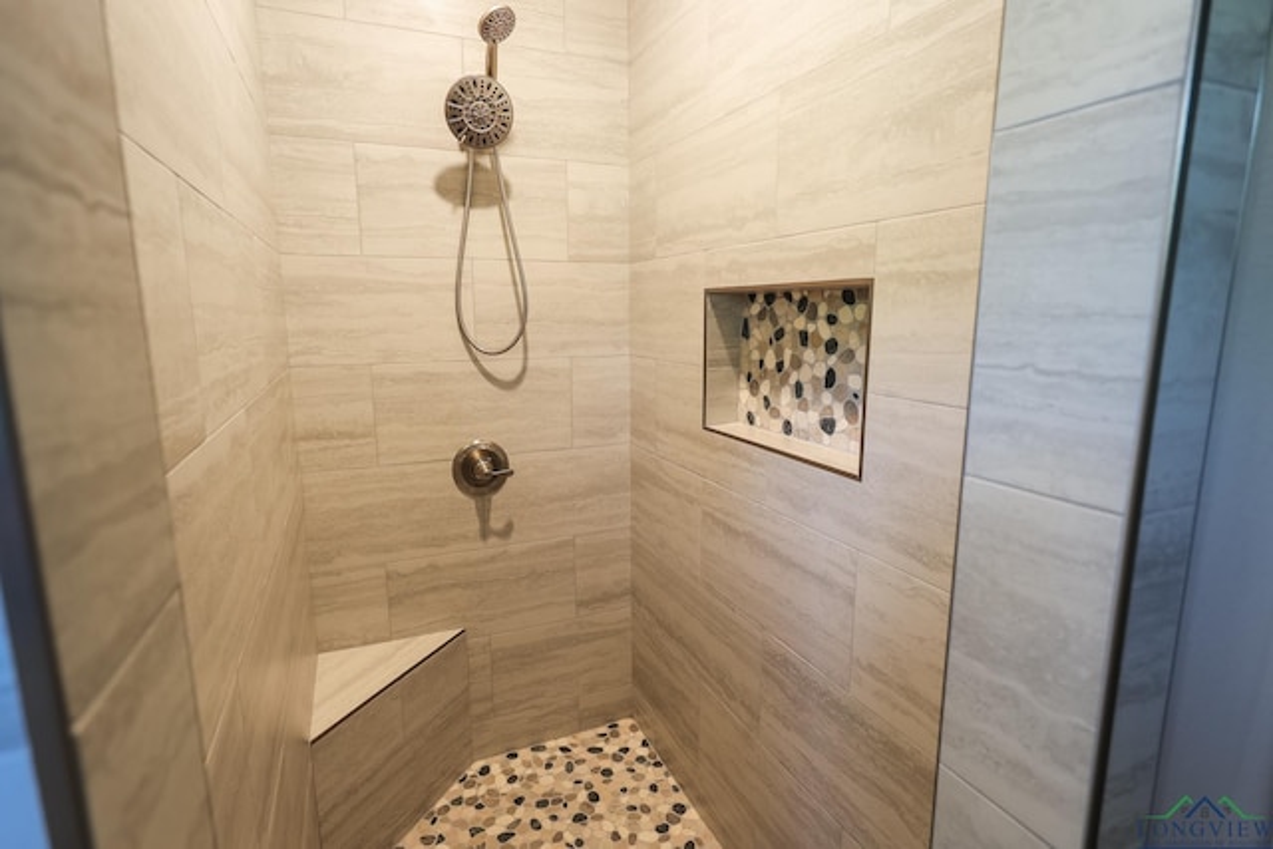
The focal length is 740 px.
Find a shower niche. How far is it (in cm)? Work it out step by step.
Location: (790, 368)
Edge pixels: (756, 287), (840, 474)
Apparent span = sqrt((840 - 756)^2 + (474 - 287)^2) = 205 px
True span ≈ 46.7 cm
Depth = focal length * true span / apparent span = 740 * 46.7 / 205 = 168.6 cm
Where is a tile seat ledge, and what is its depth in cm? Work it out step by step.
Location: (366, 675)
Edge pixels: (311, 720), (460, 629)
Apparent span = sqrt((460 - 311)^2 + (720 - 629)^2) = 175 px
True span ≈ 46.7 cm
Depth = focal length * true span / apparent span = 740 * 46.7 / 175 = 197.5 cm
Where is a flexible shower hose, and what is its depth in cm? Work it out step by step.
Location: (516, 261)
Edge pixels: (492, 148), (496, 354)
Apparent span = sqrt((496 - 492)^2 + (354 - 148)^2) = 206 px
True span ≈ 58.8 cm
Depth = focal length * true span / apparent span = 740 * 58.8 / 206 = 211.2 cm
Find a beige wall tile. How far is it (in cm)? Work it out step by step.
Location: (1065, 269)
Edge pixels: (1041, 492), (1100, 106)
Apparent span = sqrt((1100 - 1041)^2 + (492 - 106)^2) = 390 px
True span ≈ 54.0 cm
Depth = focal length * true span / apparent span = 740 * 54.0 / 390 = 102.5 cm
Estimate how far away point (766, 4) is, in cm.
151.4
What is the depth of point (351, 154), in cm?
187.7
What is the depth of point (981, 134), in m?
1.125
